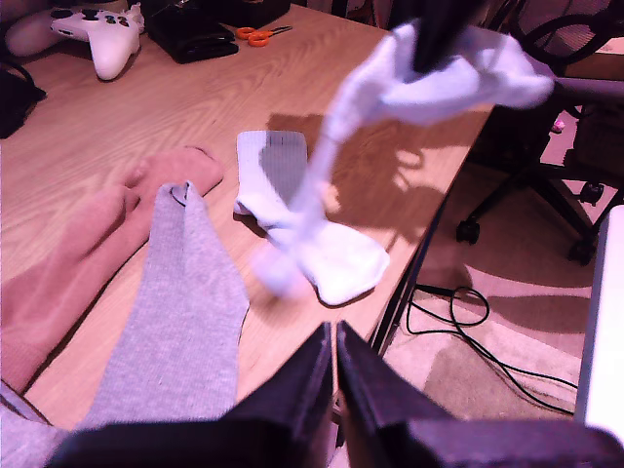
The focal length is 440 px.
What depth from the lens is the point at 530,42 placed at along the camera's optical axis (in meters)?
1.197

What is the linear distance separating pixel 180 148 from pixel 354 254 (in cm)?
21.4

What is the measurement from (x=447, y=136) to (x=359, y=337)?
0.437 m

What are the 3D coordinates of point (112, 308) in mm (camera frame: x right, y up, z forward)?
(-145, -49, 312)

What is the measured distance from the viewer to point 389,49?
0.240 m

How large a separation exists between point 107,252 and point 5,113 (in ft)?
0.812

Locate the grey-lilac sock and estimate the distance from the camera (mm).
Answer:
[186,303], 312 mm

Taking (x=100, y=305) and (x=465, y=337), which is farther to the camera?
(x=465, y=337)

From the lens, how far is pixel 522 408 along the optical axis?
1095mm

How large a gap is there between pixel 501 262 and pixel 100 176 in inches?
51.56

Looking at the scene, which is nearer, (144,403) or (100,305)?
(144,403)

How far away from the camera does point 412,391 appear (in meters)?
0.089

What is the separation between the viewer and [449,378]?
3.708 feet

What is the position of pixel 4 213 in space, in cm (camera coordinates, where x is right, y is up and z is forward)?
(-26.1, 2.2, 36.7)

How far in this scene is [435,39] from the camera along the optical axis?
0.768ft

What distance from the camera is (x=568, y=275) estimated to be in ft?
4.683

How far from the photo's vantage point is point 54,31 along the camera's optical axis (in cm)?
53.5

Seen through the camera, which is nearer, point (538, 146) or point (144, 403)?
point (144, 403)
